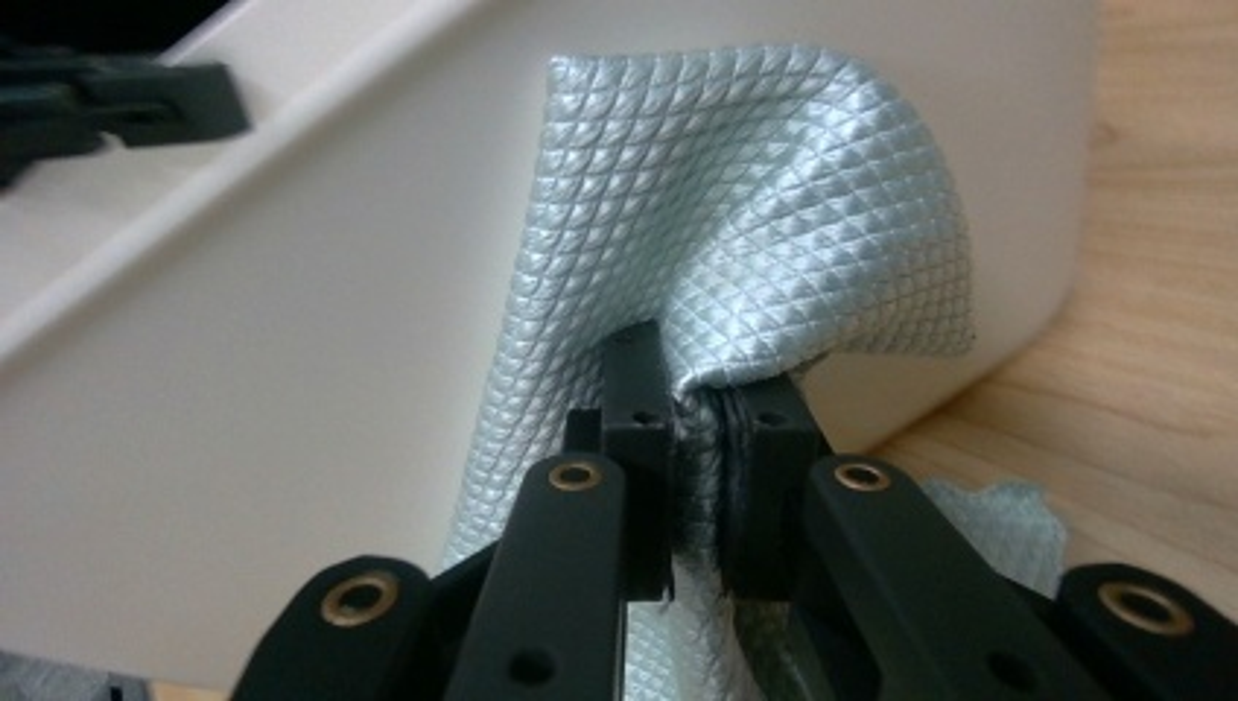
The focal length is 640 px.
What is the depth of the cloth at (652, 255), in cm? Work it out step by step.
True span ≈ 4.5 cm
Edges: (570, 57), (704, 381)
Apparent span = √((704 − 570)² + (381 − 57)²) = 351 px
Distance = focal length × true span ÷ apparent span = 640 × 4.5 ÷ 351 = 8.2 cm
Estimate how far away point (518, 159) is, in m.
0.09
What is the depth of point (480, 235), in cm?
9.1
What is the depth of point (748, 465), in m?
0.08
